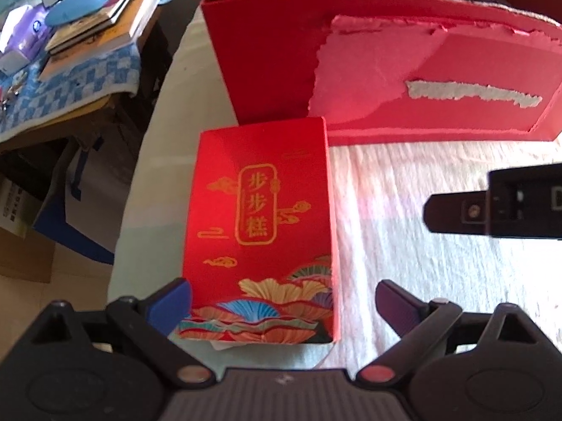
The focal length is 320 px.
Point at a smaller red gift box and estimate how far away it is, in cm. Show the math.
Pixel: (259, 252)
Endpoints: (186, 232), (334, 230)
Apparent span = √((334 − 186)² + (232 − 230)²) = 148 px
Physical span ≈ 8.3 cm
Distance = focal length × physical span / apparent span = 320 × 8.3 / 148 = 17.9 cm
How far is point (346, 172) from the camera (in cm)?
22.7
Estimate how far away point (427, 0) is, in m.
0.113
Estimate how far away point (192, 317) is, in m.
0.158
